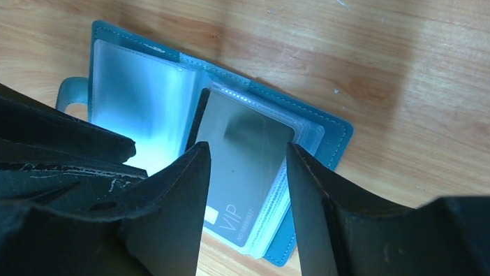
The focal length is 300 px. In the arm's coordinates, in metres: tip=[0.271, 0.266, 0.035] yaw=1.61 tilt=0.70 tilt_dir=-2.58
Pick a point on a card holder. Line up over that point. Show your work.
Card holder: pixel (139, 86)
Spot straight below the gripper: (246, 144)
Gap right in the image ~ -0.065 m
Gap up in the image ~ 0.027 m
Image right, in the arm's axes = (cos(yaw), sin(yaw)) = (cos(1.61), sin(1.61)) = (-0.039, 0.999)
Image up, in the arm's axes = (-sin(yaw), cos(yaw)) = (-0.999, -0.039)
Move = gap right * image right + gap up * image up = -0.065 * (-0.039, 0.999) + 0.027 * (-0.999, -0.039) = (-0.024, -0.066) m
Goal = tip + move = (0.271, 0.266) + (-0.024, -0.066) = (0.247, 0.200) m
Distance to move = sqrt((-0.024)**2 + (-0.066)**2) = 0.070 m
Lined up to begin with (within 0.02 m)? 0.070 >= 0.02, so no
